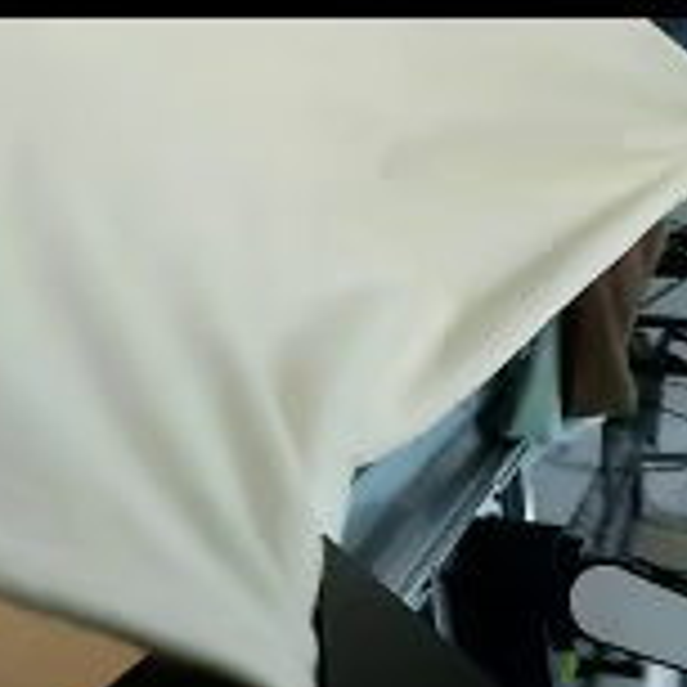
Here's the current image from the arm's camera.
[INFO] depth reading for the point at column 419, row 541 (centimeters): 77.4
[INFO] depth reading for the point at column 541, row 541 (centimeters): 77.9
[INFO] depth reading for the point at column 572, row 316 (centimeters): 91.4
[INFO] depth reading for the point at column 626, row 294 (centimeters): 94.0
